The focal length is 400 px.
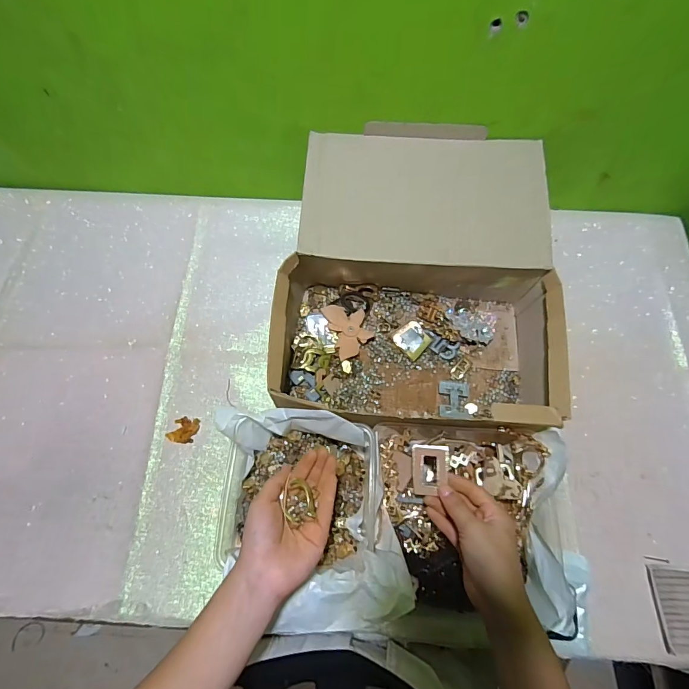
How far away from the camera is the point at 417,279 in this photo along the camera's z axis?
55.7cm

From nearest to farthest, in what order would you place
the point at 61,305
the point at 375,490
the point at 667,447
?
the point at 375,490 → the point at 667,447 → the point at 61,305

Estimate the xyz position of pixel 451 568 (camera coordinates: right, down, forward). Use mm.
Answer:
(112, 237, 421)

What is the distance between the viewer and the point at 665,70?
0.459 metres

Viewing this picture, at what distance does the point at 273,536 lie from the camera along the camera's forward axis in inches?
14.09

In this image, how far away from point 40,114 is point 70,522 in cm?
54.5

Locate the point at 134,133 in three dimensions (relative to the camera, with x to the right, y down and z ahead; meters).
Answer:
(-0.300, -0.300, 0.560)

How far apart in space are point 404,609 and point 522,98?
0.571 m

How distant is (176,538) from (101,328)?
31.3cm

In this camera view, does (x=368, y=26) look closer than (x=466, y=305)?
Yes

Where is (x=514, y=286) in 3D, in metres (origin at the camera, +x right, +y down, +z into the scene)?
(0.230, -0.078, 0.547)

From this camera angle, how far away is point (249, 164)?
0.610 m

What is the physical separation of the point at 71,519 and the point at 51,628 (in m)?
0.844

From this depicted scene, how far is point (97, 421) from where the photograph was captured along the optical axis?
0.521m

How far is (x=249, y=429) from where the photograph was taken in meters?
0.453

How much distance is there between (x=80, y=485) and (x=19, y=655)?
897 mm

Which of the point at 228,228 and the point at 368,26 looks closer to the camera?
the point at 368,26

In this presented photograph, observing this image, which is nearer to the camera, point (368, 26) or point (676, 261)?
point (368, 26)

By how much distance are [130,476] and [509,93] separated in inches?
25.83

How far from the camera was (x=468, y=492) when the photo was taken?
0.404 m

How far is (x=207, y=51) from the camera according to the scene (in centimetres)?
45.8

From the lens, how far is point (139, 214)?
631mm

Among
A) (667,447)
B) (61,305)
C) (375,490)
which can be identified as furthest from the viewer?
(61,305)
